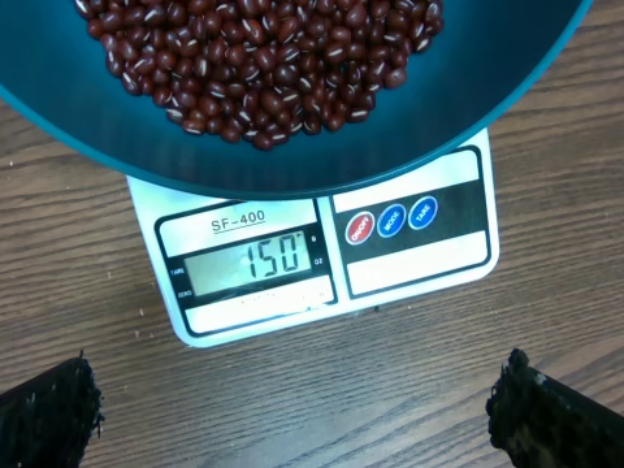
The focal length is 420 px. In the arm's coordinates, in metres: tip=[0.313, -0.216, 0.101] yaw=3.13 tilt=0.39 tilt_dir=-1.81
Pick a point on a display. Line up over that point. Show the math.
Display: at (267, 259)
Going straight down, the gripper lands at: (283, 294)
Gap right in the picture: about -0.008 m
Gap up in the picture: about 0.016 m
Picture right, in the arm's axes = (cos(yaw), sin(yaw)) = (cos(3.13), sin(3.13)) = (-1.000, 0.012)
Picture up, in the arm's axes = (-sin(yaw), cos(yaw)) = (-0.012, -1.000)
Move = gap right * picture right + gap up * picture up = -0.008 * (-1.000, 0.012) + 0.016 * (-0.012, -1.000) = (0.008, -0.016) m
Goal = tip + move = (0.313, -0.216) + (0.008, -0.016) = (0.321, -0.232) m
Length of the move = sqrt(0.008^2 + (-0.016)^2) = 0.018 m
Already lined up (within 0.02 m)? 0.018 < 0.02, so yes
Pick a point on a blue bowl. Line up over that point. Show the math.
Blue bowl: at (21, 40)
Going straight down, the gripper lands at: (283, 294)
Gap right in the picture: about -0.072 m
Gap up in the picture: about 0.082 m
Picture right, in the arm's axes = (cos(yaw), sin(yaw)) = (cos(3.13), sin(3.13)) = (-1.000, 0.012)
Picture up, in the arm's axes = (-sin(yaw), cos(yaw)) = (-0.012, -1.000)
Move = gap right * picture right + gap up * picture up = -0.072 * (-1.000, 0.012) + 0.082 * (-0.012, -1.000) = (0.071, -0.083) m
Goal = tip + move = (0.313, -0.216) + (0.071, -0.083) = (0.384, -0.299) m
Length of the move = sqrt(0.071^2 + (-0.083)^2) = 0.109 m
Already lined up (within 0.02 m)? 0.109 >= 0.02, so no
